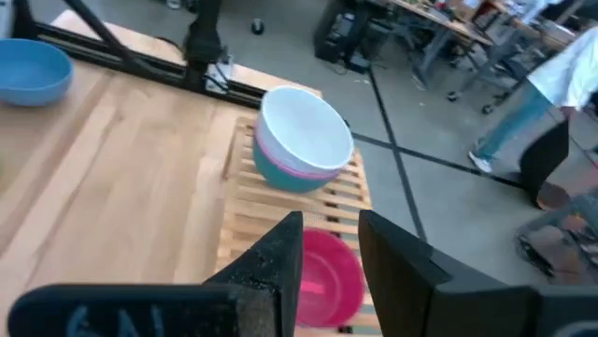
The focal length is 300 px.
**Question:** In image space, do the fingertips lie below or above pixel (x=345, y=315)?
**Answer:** above

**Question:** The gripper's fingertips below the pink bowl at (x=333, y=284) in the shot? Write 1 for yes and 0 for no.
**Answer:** 0

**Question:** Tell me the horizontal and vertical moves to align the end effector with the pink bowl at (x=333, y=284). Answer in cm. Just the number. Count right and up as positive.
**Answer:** (+3, -22)

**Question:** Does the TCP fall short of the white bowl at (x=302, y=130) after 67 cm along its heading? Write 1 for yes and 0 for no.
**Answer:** 0

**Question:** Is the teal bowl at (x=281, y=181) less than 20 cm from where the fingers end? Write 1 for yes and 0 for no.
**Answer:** 0

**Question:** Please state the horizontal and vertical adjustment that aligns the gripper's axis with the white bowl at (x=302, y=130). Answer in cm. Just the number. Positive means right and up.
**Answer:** (-1, -6)

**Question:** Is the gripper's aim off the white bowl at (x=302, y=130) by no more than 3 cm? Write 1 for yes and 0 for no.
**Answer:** 0

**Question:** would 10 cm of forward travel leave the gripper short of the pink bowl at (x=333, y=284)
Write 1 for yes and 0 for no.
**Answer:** 1

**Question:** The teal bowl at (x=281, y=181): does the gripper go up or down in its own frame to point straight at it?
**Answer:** down

